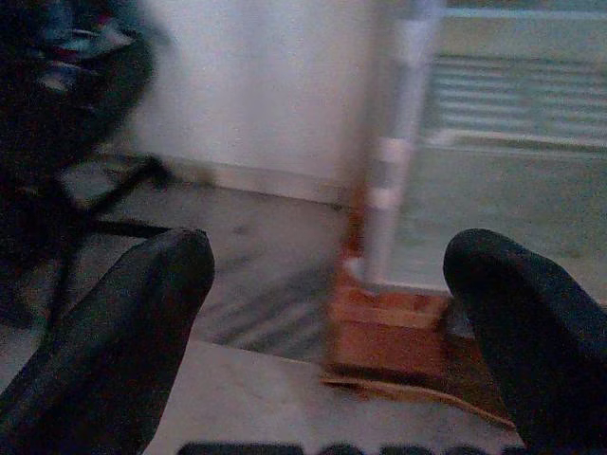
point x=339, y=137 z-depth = 37.5 in.
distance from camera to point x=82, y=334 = 2.4 in.
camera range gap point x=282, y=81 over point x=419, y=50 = 20.5 in.
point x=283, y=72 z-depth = 34.1 in.
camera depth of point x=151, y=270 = 2.9 in.
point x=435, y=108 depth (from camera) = 22.3 in.
